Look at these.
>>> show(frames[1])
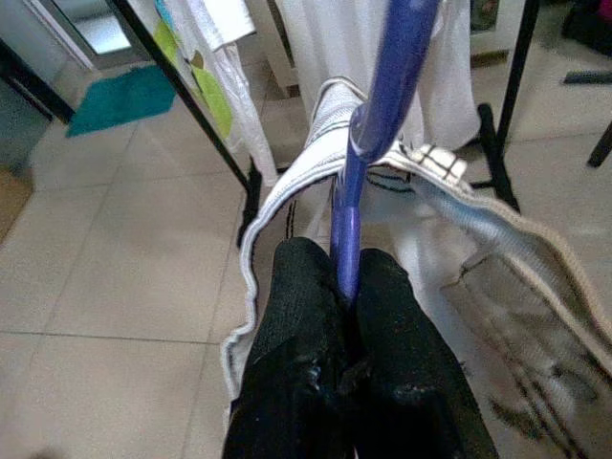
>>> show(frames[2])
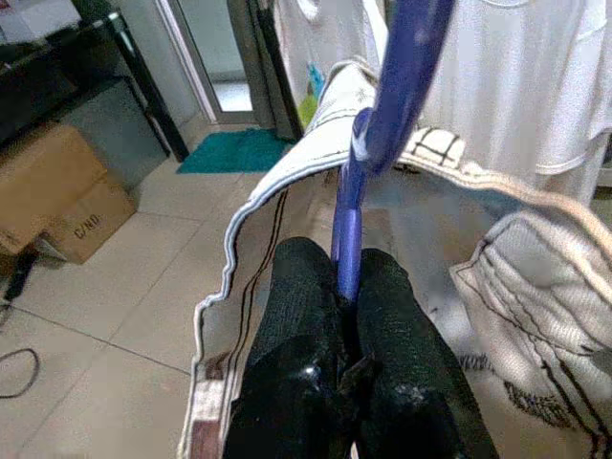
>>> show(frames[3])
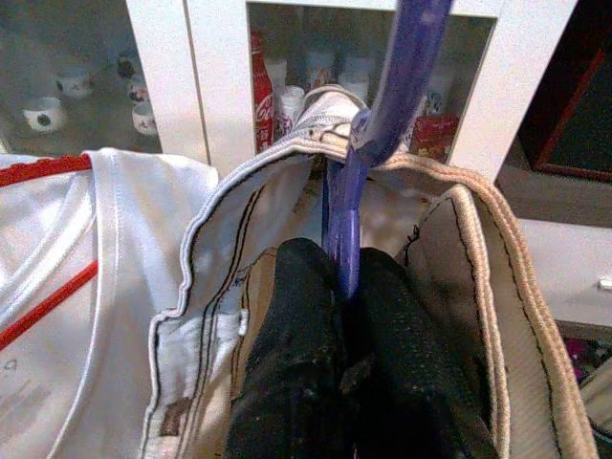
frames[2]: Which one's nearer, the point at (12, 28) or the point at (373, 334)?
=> The point at (373, 334).
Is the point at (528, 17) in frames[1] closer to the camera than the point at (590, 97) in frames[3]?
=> No.
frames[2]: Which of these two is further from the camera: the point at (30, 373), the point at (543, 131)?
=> The point at (30, 373).
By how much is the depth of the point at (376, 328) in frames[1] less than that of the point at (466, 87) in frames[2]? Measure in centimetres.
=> 57.3cm.
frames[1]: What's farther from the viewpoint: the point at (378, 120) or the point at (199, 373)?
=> The point at (199, 373).
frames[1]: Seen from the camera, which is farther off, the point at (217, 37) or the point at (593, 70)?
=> The point at (593, 70).
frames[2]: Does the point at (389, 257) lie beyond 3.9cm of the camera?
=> Yes.
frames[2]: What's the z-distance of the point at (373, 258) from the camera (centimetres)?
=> 8.5cm.
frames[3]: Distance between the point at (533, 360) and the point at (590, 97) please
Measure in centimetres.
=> 50.7cm.
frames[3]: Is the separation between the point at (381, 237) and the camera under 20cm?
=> Yes.
